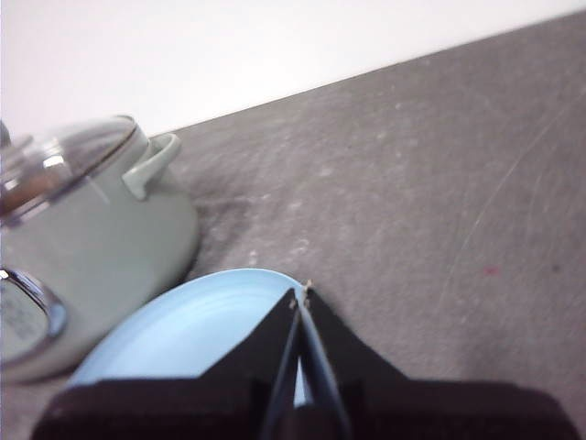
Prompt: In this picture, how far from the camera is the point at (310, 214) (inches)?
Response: It's roughly 16.4 in from the lens.

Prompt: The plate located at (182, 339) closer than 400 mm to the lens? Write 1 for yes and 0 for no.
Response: 1

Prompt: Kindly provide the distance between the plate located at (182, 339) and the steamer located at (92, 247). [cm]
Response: Roughly 9.8 cm.

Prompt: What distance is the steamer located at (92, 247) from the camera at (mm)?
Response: It's roughly 312 mm from the lens.

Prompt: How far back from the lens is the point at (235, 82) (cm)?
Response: I'd estimate 77.9 cm.

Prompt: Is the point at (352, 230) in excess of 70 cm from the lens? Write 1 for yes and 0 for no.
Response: 0

